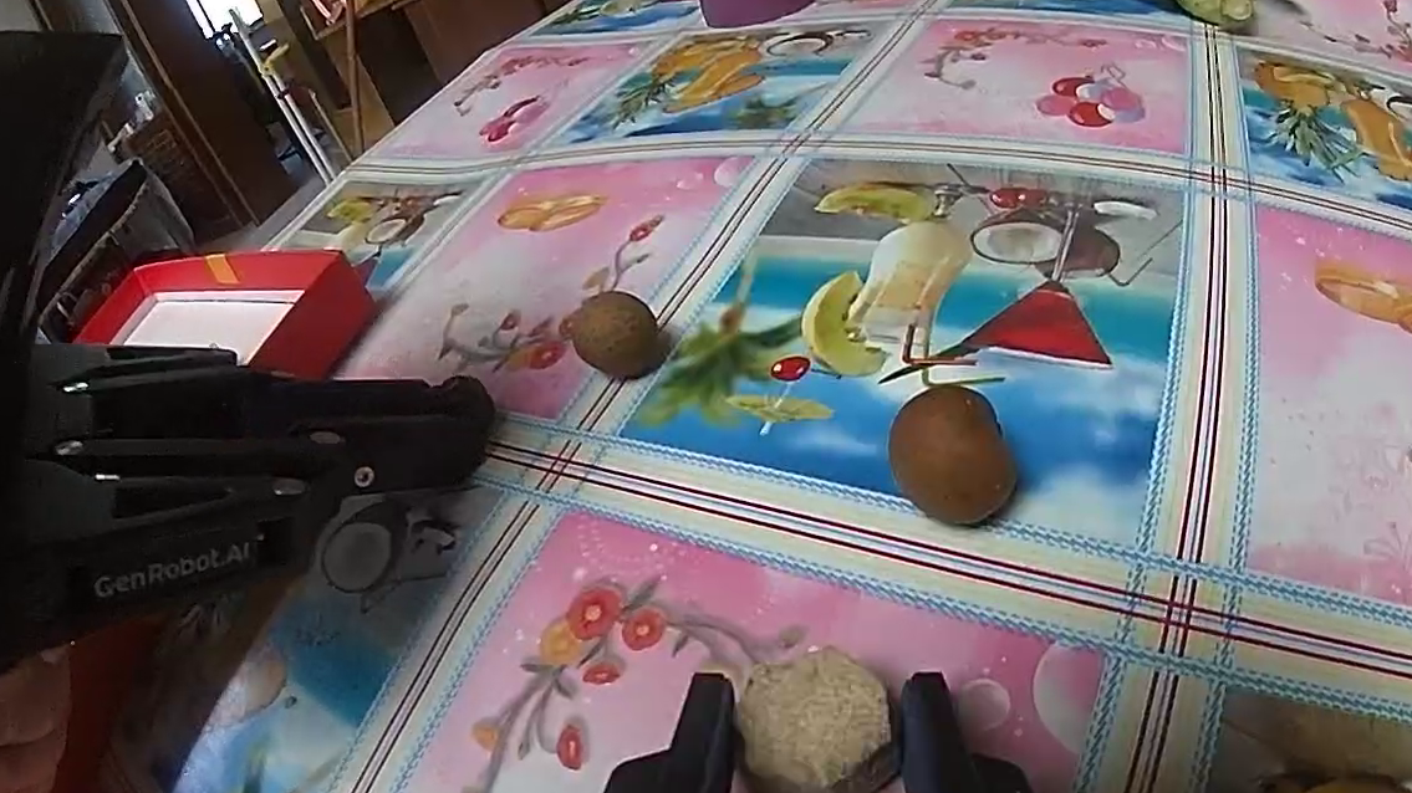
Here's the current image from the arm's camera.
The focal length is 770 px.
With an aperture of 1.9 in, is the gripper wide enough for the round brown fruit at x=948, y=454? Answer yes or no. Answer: Yes
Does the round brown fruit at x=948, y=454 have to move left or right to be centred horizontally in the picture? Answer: Left
